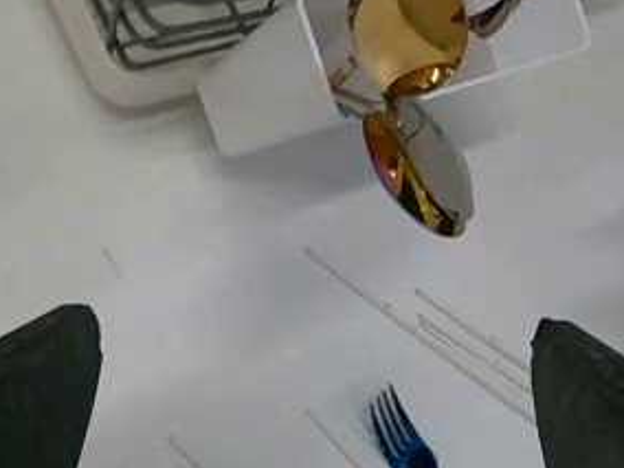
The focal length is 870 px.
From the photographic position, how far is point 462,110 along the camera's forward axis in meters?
0.526

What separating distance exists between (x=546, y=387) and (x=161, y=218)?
30.5 cm

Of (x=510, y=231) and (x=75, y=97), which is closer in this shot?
(x=75, y=97)

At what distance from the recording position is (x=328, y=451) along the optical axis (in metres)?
0.414

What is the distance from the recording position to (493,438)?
0.455 m

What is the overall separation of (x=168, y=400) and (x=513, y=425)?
0.190m

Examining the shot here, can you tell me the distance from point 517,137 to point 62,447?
1.466 ft

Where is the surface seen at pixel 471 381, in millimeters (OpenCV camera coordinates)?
(86, 79, 462)

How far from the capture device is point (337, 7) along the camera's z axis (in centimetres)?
32.4

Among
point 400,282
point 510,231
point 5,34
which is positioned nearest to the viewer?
point 5,34

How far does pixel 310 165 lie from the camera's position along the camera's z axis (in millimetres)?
465

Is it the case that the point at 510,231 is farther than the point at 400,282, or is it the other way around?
the point at 510,231

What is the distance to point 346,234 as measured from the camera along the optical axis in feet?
1.511

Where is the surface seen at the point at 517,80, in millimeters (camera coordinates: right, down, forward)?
(134, -100, 555)

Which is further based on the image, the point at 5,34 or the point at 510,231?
the point at 510,231

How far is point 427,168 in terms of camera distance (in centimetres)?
24.7

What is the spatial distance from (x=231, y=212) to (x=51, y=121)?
9.6cm

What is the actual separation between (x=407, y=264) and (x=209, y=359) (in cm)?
12.6

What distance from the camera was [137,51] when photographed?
1.260 ft

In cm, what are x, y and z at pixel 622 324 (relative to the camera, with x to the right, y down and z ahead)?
(19.1, 5.5, 52.2)

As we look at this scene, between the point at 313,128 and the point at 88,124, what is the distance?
0.133 metres

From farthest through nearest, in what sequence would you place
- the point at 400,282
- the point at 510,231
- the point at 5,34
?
the point at 510,231
the point at 400,282
the point at 5,34

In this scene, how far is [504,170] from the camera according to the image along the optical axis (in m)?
0.524
